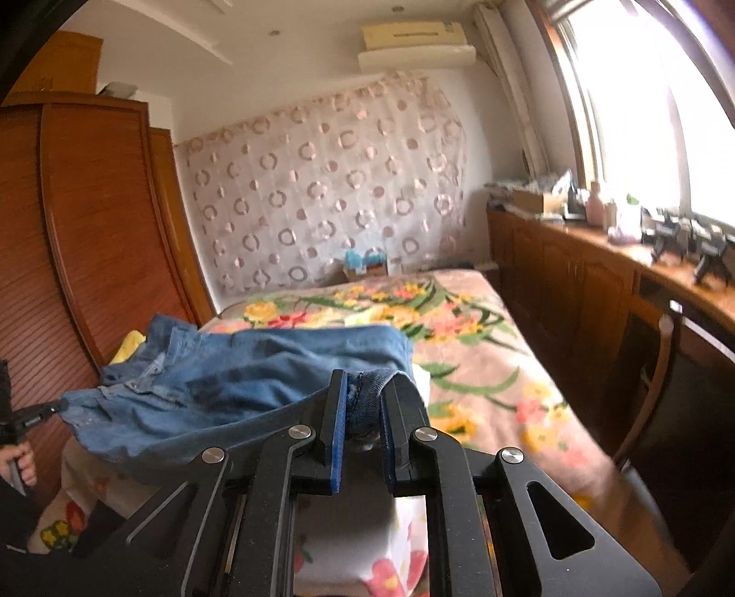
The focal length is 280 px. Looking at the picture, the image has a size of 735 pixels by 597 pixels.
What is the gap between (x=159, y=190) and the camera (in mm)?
1185

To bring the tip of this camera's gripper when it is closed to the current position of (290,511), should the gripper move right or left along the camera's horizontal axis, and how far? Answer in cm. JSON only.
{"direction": "left", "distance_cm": 1.7}

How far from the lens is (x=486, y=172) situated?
6.214 feet

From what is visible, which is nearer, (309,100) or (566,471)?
(566,471)

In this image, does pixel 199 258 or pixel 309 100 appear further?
pixel 199 258

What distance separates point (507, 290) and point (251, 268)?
209.2 cm

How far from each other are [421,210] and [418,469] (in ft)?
7.081

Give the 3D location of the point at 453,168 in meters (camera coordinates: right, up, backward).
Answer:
(0.712, 1.026, -1.883)

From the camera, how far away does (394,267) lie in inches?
86.67

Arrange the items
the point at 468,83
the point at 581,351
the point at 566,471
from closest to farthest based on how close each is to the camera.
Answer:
1. the point at 566,471
2. the point at 581,351
3. the point at 468,83

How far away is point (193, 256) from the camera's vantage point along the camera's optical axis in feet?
7.192

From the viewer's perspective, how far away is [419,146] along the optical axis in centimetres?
183.9

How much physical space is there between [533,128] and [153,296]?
2546 mm

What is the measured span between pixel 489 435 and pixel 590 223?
1.311 m

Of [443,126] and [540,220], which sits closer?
[540,220]

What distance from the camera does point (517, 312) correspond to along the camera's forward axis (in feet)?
5.829

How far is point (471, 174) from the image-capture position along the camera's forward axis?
190.1cm

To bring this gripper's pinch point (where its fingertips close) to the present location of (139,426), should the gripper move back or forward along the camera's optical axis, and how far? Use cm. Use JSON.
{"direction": "forward", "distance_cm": 17.7}

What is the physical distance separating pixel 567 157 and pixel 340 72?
5.708 ft

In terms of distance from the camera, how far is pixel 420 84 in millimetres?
1637

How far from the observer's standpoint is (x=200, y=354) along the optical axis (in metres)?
0.543

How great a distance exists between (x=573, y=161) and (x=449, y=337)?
1453 mm

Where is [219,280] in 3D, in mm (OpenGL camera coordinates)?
(-1271, 216, -2357)

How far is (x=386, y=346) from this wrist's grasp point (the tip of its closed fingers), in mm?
353

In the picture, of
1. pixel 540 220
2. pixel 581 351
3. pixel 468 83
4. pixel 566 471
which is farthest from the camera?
pixel 468 83

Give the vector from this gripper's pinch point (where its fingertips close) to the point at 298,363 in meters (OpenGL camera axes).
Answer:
(-0.094, -0.056, -0.294)

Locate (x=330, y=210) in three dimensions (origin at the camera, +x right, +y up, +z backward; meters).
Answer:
(-0.219, 0.725, -2.100)
